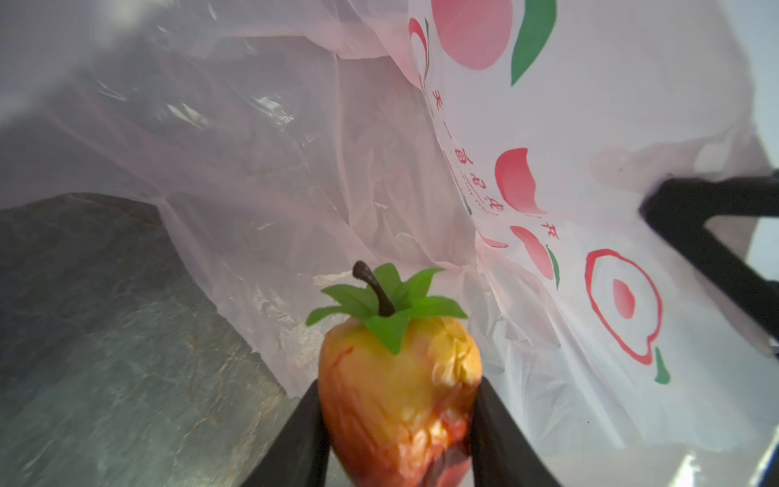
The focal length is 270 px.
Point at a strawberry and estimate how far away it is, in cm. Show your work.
Position in the image: (399, 357)
Endpoints: (318, 388), (480, 361)
Size in the image = √((480 - 318)² + (388 - 361)²) = 164 px
Physical size ≈ 4.8 cm
Distance from the camera = focal length · physical size / size in the image = 270 · 4.8 / 164 = 7.9 cm
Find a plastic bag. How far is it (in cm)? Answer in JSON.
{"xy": [572, 268], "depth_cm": 16.5}
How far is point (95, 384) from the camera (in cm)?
10.6
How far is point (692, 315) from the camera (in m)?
0.12
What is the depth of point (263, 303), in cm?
16.1
